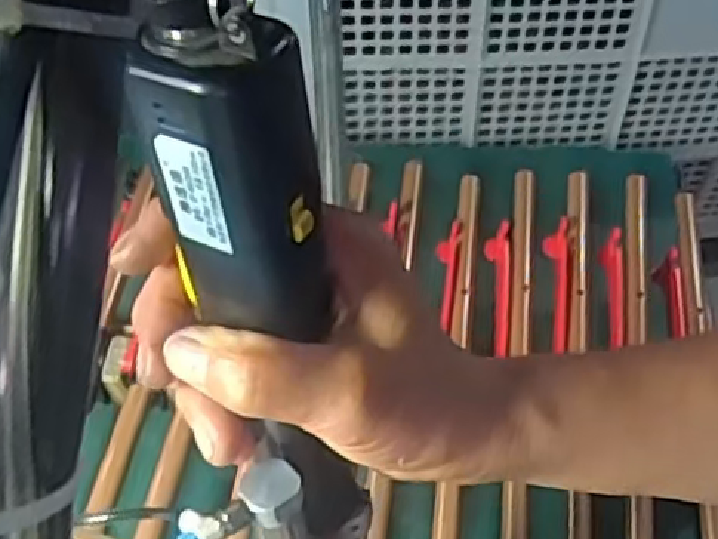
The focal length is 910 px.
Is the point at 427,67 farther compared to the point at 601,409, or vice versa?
the point at 427,67

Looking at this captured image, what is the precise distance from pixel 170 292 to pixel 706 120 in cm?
84.9

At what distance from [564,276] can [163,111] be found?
49.1cm

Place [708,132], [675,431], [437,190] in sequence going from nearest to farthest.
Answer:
1. [675,431]
2. [437,190]
3. [708,132]

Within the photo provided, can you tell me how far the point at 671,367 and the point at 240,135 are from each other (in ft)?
0.620

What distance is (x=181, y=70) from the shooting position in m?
0.208

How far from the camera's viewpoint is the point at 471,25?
34.36 inches

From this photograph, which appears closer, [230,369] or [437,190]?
[230,369]

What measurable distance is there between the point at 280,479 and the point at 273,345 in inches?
2.27

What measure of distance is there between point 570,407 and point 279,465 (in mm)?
99

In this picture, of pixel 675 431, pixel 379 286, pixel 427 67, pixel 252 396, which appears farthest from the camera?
pixel 427 67

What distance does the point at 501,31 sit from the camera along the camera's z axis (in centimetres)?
87.9

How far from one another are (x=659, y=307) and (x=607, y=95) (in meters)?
0.289

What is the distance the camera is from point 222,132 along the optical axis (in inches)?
8.42

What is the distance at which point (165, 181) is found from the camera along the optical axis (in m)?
0.233

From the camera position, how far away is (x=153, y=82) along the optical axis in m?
0.213

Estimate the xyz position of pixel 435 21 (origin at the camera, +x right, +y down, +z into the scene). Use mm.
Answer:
(74, -236, 870)

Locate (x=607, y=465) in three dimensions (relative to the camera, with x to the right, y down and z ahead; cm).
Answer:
(9.0, 7.1, 32.1)

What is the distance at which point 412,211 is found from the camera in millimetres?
681

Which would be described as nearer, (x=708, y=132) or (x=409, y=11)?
(x=409, y=11)

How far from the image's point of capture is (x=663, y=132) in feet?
3.257

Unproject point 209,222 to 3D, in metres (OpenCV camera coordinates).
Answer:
(-0.038, -0.012, 0.235)

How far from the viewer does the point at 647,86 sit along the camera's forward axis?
93.5cm
